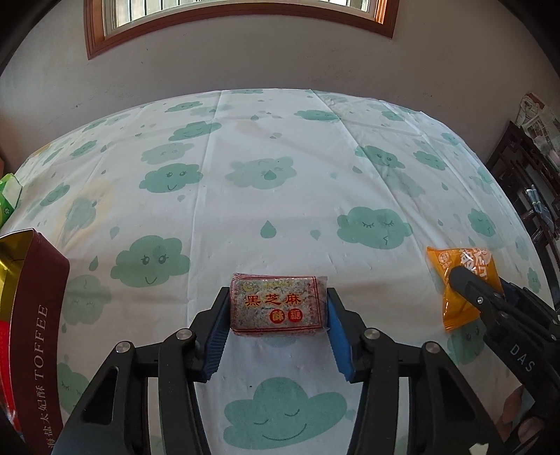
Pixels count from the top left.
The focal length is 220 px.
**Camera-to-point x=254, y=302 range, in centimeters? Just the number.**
10.5

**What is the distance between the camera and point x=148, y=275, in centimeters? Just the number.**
13.1

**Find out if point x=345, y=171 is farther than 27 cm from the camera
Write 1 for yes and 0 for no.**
0

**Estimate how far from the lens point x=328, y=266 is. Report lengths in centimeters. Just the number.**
14.4

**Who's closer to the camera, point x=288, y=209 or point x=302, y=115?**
point x=288, y=209

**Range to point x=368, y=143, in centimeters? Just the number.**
24.8

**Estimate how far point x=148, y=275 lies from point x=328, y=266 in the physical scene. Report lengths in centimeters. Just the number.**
12.6

